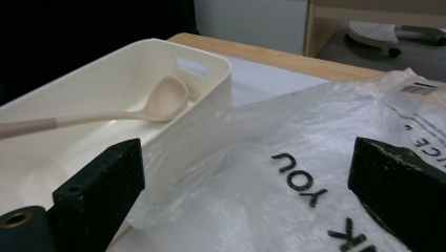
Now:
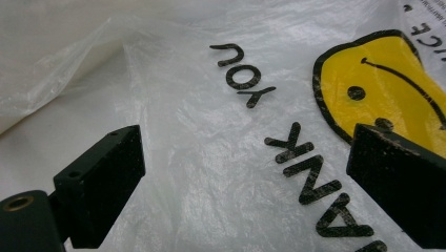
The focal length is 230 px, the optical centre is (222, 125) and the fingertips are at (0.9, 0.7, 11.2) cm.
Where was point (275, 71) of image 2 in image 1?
[322, 176]
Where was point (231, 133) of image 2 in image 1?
[302, 228]
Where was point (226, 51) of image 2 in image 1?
[283, 160]
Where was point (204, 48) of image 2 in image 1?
[266, 158]
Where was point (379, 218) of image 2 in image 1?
out of view
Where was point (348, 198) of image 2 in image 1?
out of view
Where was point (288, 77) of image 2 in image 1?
[333, 180]
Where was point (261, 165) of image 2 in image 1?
out of view
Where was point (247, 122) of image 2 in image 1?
[312, 218]
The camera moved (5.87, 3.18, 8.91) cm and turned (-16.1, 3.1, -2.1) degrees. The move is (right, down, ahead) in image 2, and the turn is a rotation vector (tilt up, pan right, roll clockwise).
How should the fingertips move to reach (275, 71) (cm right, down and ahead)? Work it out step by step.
Match in image 1: (322, 176)
Lens distortion: small
Corrected for the turn = (322, 176) rotated by (16.1, -3.1, 2.1) degrees = (305, 113)
Shift in y = 113 − 71 = 42 px
Pixels from centre = 113 − 125 = -12 px
Depth = (focal length × move down − pixels from centre × move ahead) ÷ shift = (230 × 3.18 − (-12) × 8.91) ÷ 42 = (731.4 − (-106.92)) ÷ 42 = 838.32 ÷ 42 = 20.0 cm
Right of the camera = (x − centre x) × depth ÷ focal length = (275 − 222) × 20.0 ÷ 230 = 4.6 cm
Down from the camera = (y − centre y) × depth ÷ focal length = (71 − 125) × 20.0 ÷ 230 = -4.7 cm
From the fingertips = (right, down, depth) − fingertips = (4.6, -4.7, 20.0) − (0.9, 0.7, 11.2) = (3.7, -5.4, 8.8) cm
If I closed now, would that point be between the fingertips? no
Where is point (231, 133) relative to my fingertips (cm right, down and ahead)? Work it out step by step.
Match in image 1: (302, 228)
Lens distortion: small
Corrected for the turn = (302, 228) rotated by (16.1, -3.1, 2.1) degrees = (280, 159)
Shift in x = 280 − 231 = 49 px
Pixels from centre = 280 − 222 = 58 px
Depth = (focal length × move right − pixels from centre × move ahead) ÷ shift = (230 × 5.87 − 58 × 8.91) ÷ 49 = (1350.1 − 516.78) ÷ 49 = 833.32 ÷ 49 = 17.0 cm
Right of the camera = (x − centre x) × depth ÷ focal length = (231 − 222) × 17.0 ÷ 230 = 0.7 cm
Down from the camera = (y − centre y) × depth ÷ focal length = (133 − 125) × 17.0 ÷ 230 = 0.6 cm
From the fingertips = (right, down, depth) − fingertips = (0.7, 0.6, 17.0) − (0.9, 0.7, 11.2) = (-0.2, -0.1, 5.8) cm
If I closed now, would that point be between the fingertips? no
